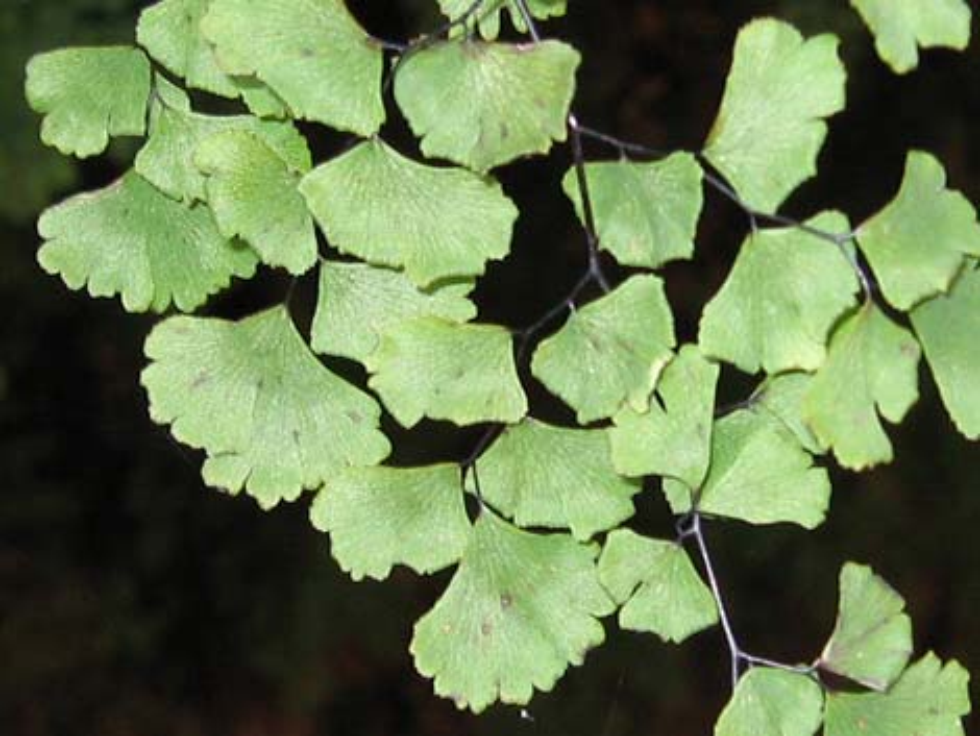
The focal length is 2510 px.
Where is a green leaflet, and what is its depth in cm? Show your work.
Pixel: (259, 405)
Endpoints: (147, 345), (374, 463)
Size in the image = sqrt((374 - 147)^2 + (463 - 345)^2) = 256 px
True size ≈ 1.9 cm
Distance from the camera = focal length * true size / size in the image = 2510 * 1.9 / 256 = 18.6 cm
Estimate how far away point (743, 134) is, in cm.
17.4
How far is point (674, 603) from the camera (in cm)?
18.4
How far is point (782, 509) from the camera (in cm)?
18.6
